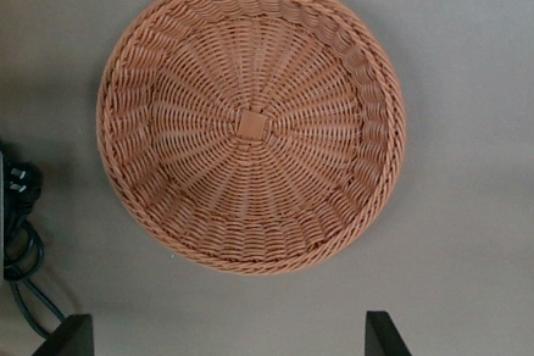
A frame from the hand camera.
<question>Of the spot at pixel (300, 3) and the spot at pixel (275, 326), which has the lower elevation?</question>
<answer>The spot at pixel (275, 326).</answer>
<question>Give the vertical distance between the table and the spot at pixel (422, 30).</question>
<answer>Approximately 0.0 inches.</answer>
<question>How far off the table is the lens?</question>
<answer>Approximately 18.9 inches.</answer>
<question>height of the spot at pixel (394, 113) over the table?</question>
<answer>Approximately 2.1 inches.</answer>
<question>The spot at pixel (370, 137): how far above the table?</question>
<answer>Approximately 1.0 inches.</answer>
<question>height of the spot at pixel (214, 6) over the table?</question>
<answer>Approximately 1.2 inches.</answer>
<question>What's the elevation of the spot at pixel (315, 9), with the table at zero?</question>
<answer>Approximately 2.0 inches.</answer>
